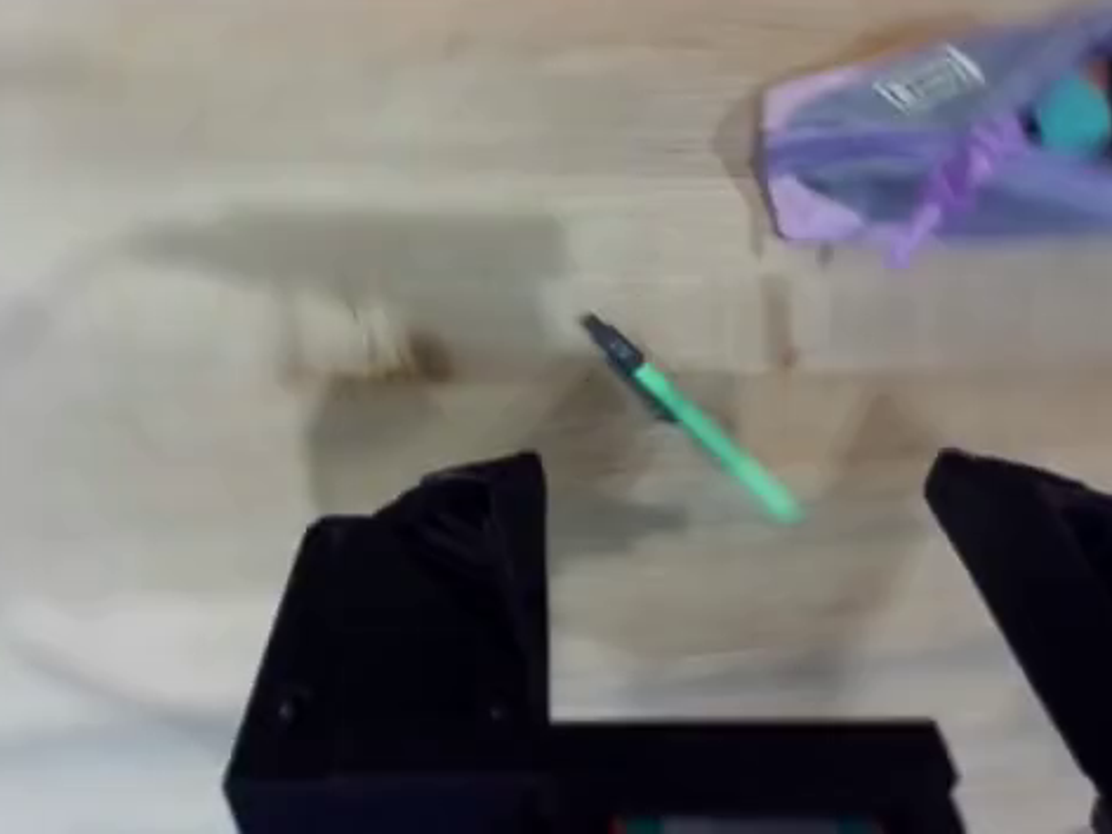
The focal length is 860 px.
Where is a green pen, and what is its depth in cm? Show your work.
Pixel: (693, 427)
Opposite edges: (580, 319), (793, 519)
Size in pixels = √((793 - 580)² + (519 - 319)²) = 292 px
Physical size ≈ 14.3 cm
Distance = focal length · physical size / size in pixels = 860 · 14.3 / 292 = 42.1 cm
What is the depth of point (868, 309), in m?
0.424
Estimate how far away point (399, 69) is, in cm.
36.2
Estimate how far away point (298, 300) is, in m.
0.359
